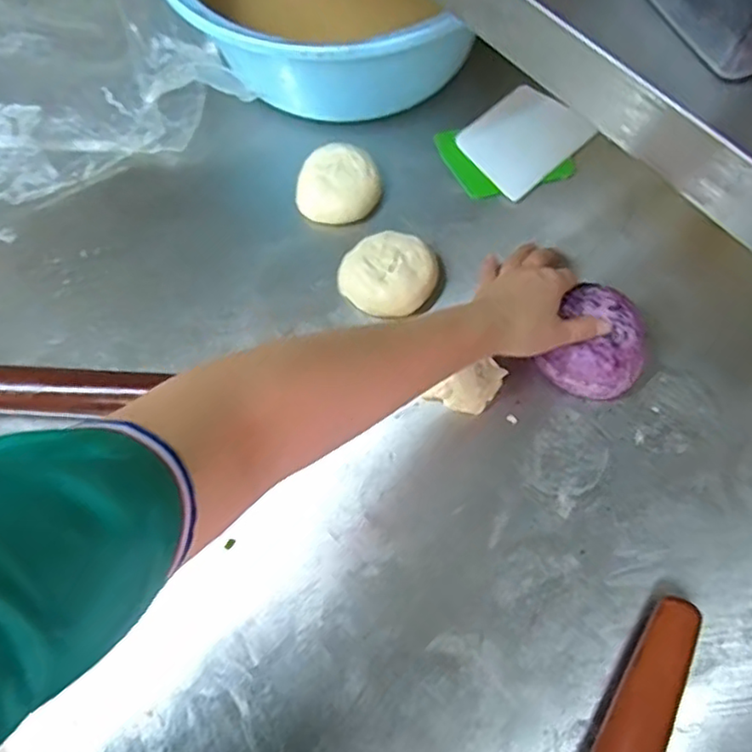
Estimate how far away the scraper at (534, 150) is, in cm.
66.4
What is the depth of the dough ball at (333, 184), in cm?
64.1
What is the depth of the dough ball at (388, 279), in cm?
59.8
